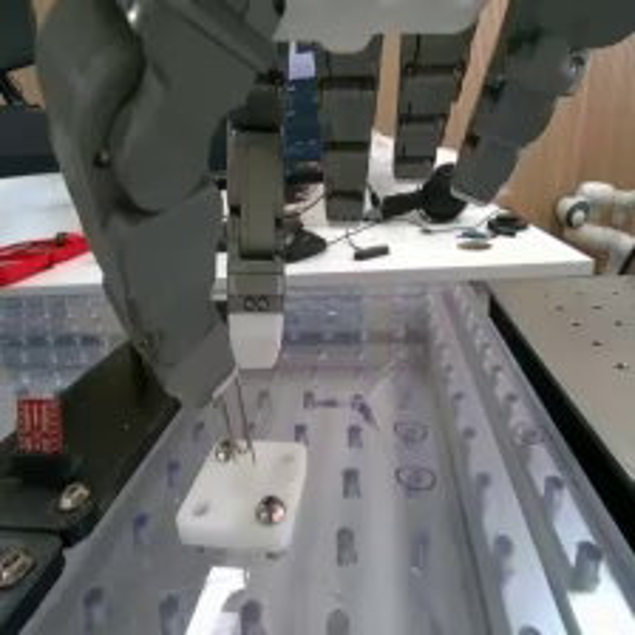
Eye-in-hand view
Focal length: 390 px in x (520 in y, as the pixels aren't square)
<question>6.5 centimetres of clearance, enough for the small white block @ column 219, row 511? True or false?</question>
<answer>True.</answer>
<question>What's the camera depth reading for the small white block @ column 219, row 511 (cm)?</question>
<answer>13.2</answer>
